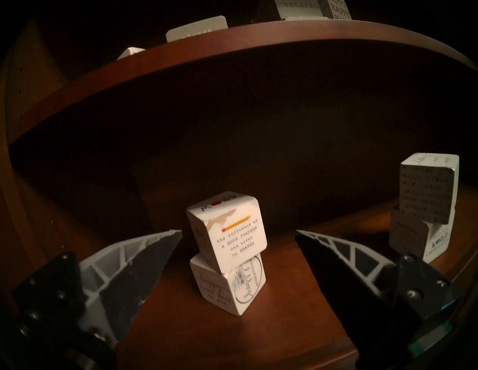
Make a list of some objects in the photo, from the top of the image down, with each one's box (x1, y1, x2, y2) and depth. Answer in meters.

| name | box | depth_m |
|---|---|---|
| white cube block | [117, 47, 145, 60] | 0.194 |
| white cube block | [186, 192, 267, 274] | 0.212 |
| white cube block | [190, 253, 266, 316] | 0.223 |

